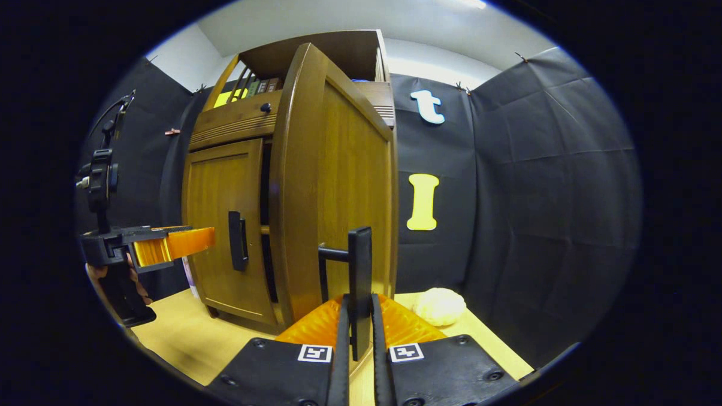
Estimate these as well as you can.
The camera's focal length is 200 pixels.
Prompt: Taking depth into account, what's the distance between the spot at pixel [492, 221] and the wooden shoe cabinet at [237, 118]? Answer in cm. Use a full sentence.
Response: A string stretched from the spot at pixel [492, 221] to the wooden shoe cabinet at [237, 118] would measure 118 cm.

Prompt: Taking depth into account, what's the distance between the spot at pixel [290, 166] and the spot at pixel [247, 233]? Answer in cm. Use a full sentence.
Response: A string stretched from the spot at pixel [290, 166] to the spot at pixel [247, 233] would measure 34 cm.

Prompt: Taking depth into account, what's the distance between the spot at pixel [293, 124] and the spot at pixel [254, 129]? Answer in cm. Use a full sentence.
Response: A string stretched from the spot at pixel [293, 124] to the spot at pixel [254, 129] would measure 35 cm.

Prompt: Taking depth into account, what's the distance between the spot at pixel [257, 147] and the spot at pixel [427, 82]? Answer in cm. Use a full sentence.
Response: A string stretched from the spot at pixel [257, 147] to the spot at pixel [427, 82] would measure 120 cm.

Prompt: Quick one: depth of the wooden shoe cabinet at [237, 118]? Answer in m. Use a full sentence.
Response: The wooden shoe cabinet at [237, 118] has a depth from the camera of 0.37 m.

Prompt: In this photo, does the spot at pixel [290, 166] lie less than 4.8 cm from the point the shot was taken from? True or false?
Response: False

